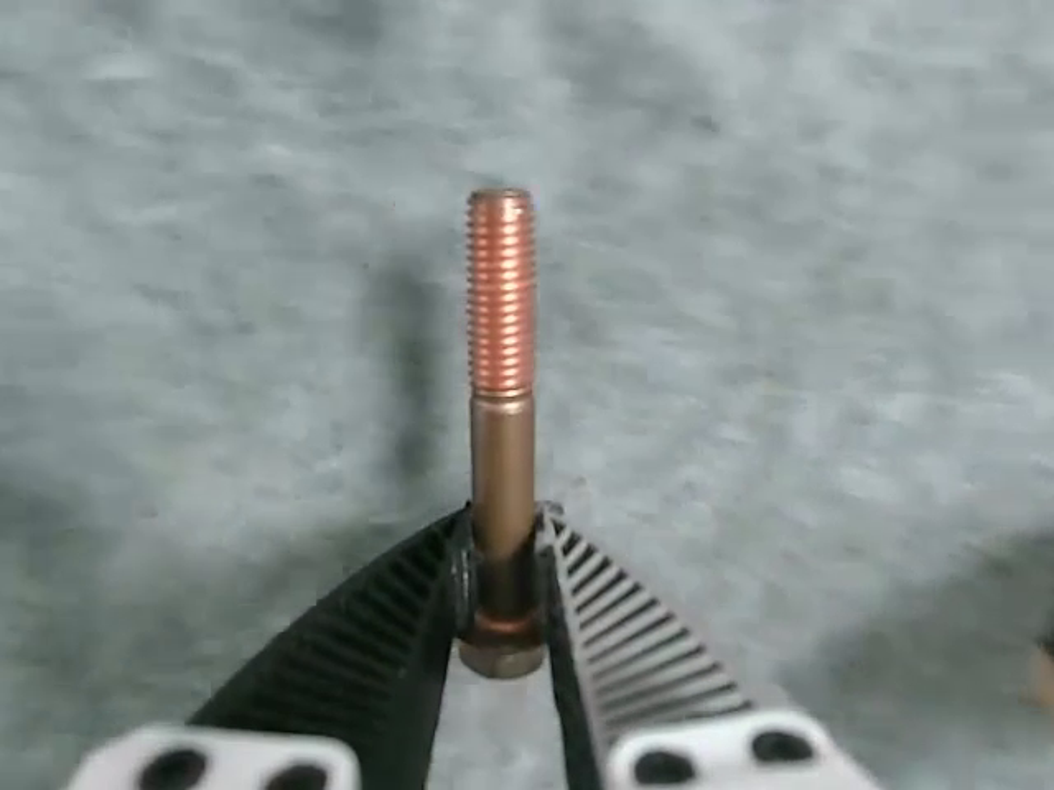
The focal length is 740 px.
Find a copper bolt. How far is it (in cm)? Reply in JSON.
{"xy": [503, 649], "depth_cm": 12.0}
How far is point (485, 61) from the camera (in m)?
0.115
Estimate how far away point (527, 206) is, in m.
0.102
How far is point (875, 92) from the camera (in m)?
0.119
